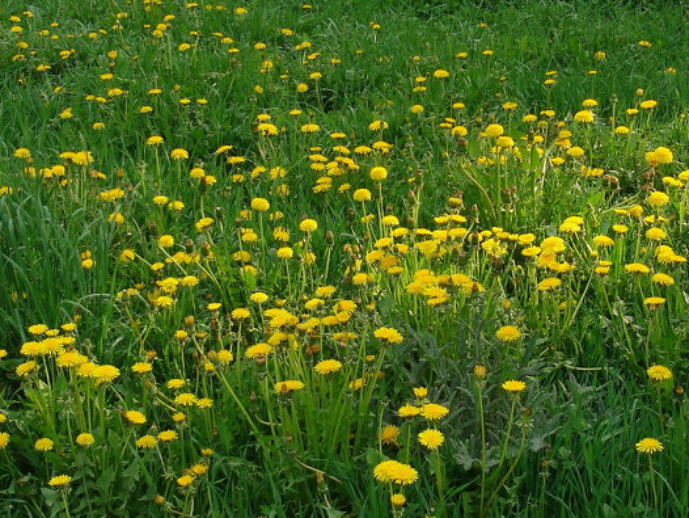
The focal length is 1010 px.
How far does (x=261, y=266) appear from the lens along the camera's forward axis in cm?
330

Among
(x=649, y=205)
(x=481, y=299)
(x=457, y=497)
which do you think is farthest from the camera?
(x=649, y=205)

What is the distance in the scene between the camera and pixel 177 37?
5.50m

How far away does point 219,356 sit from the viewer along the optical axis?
2.57m

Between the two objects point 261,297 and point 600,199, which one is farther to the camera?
point 600,199

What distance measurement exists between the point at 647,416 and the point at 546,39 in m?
3.17

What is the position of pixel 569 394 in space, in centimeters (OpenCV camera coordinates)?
(59, 35, 266)

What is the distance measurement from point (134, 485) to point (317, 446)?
443 millimetres

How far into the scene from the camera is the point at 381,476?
6.77ft

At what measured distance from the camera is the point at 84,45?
17.5 feet

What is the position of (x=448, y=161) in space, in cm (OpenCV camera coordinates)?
(40, -38, 391)

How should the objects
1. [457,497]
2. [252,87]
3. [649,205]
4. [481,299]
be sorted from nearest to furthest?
[457,497]
[481,299]
[649,205]
[252,87]

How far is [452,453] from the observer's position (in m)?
2.46

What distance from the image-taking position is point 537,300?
297cm

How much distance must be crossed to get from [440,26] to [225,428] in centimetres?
366

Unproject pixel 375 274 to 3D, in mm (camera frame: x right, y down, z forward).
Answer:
(90, 45, 2940)

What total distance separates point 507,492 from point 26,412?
124cm

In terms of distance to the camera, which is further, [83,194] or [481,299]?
[83,194]

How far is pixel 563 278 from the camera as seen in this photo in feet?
10.4

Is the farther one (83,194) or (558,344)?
(83,194)

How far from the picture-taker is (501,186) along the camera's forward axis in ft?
11.8

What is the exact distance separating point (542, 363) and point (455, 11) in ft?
12.5

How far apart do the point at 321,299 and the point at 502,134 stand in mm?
1315
